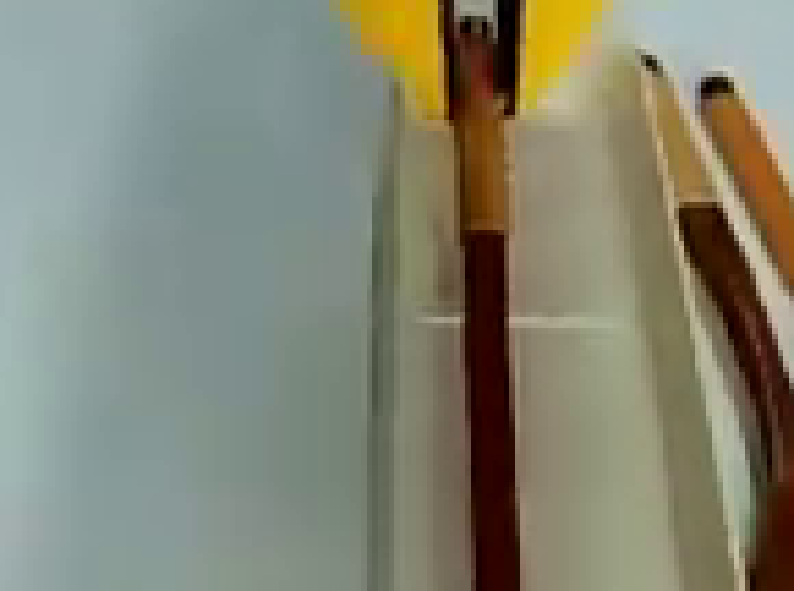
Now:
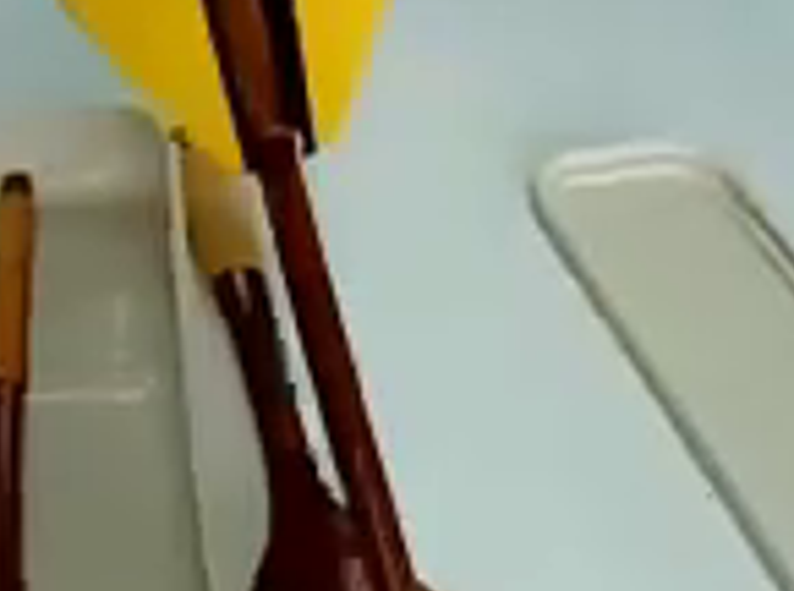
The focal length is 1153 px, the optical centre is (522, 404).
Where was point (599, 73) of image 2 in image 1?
out of view
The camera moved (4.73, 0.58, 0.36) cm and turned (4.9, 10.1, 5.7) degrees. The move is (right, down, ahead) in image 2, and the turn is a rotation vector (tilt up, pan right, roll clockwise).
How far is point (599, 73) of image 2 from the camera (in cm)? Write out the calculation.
In image 1: out of view, so can't triangulate
Estimated depth ≈ 32.3 cm
